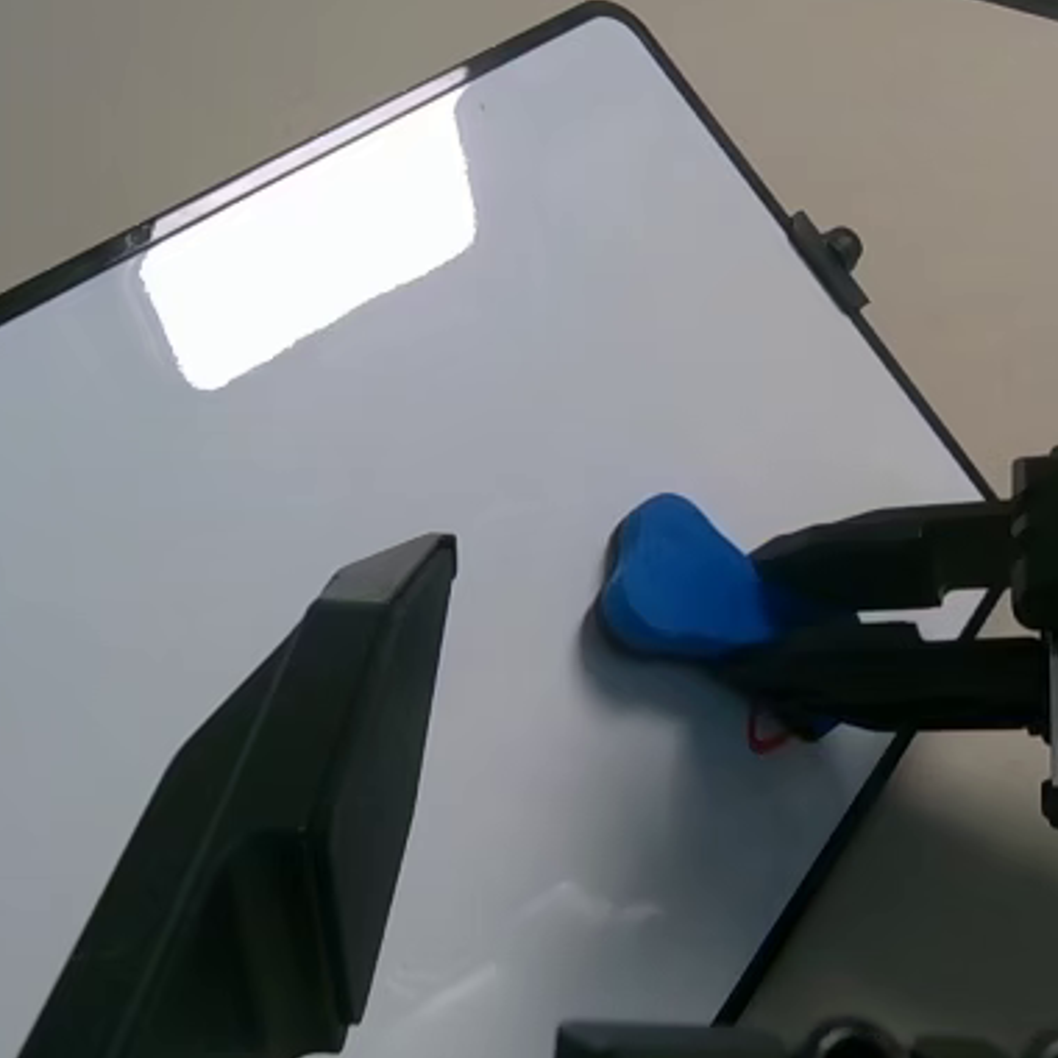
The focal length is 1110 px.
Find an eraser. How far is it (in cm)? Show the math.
Pixel: (680, 583)
Opposite edges: (615, 537), (736, 652)
Span in pixels = √((736 − 615)² + (652 − 537)²) = 167 px
True span ≈ 4.4 cm
Depth = focal length × true span ÷ span in pixels = 1110 × 4.4 ÷ 167 = 29.2 cm
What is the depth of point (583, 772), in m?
0.271
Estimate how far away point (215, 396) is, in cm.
25.5
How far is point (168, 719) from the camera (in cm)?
22.8
